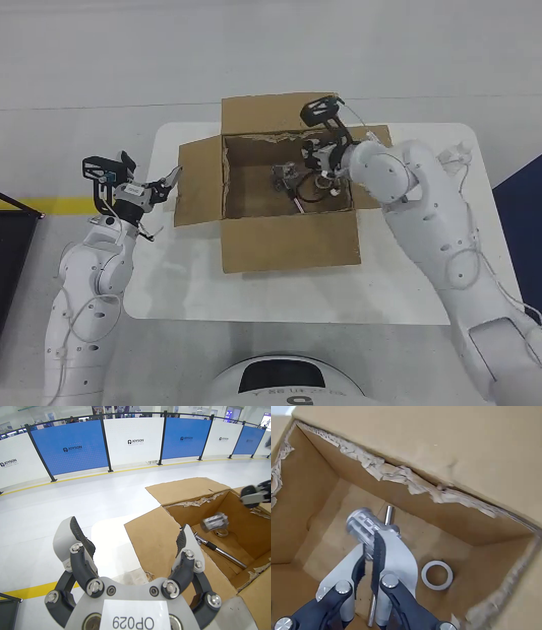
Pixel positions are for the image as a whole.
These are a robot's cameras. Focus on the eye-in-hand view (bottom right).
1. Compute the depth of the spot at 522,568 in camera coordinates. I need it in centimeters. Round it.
17 centimeters.
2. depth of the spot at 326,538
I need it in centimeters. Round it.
32 centimeters.
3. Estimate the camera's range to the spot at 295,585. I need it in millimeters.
246 millimeters.
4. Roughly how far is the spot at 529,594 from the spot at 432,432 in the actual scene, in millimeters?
175 millimeters.
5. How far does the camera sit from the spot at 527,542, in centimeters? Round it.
18 centimeters.
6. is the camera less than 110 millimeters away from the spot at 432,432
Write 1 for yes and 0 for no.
0
